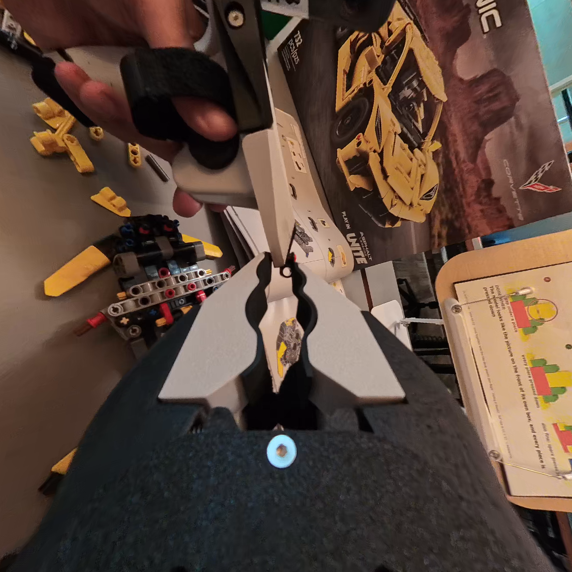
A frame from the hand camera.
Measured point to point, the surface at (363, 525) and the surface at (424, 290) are 3.58m apart.
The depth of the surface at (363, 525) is 0.04m.
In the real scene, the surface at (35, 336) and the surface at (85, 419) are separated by 0.06m, point to point.
